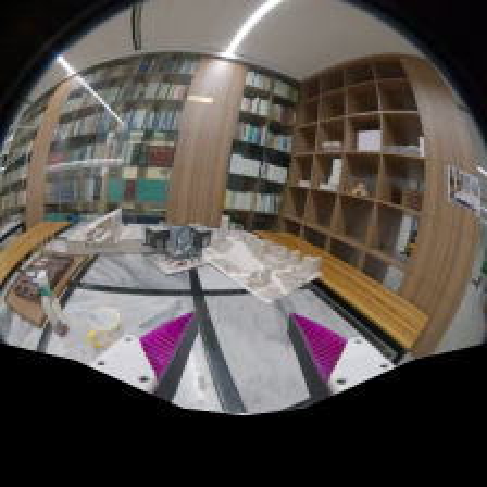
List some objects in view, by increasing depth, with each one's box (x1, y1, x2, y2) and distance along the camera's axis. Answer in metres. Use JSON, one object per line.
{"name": "white architectural model", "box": [204, 217, 322, 302], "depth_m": 0.903}
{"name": "white architectural model", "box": [67, 209, 143, 254], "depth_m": 0.910}
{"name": "wooden bench", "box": [254, 230, 428, 350], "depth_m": 0.939}
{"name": "white box", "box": [357, 130, 380, 152], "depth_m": 1.501}
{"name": "wooden bookshelf", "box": [224, 65, 320, 230], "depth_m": 2.843}

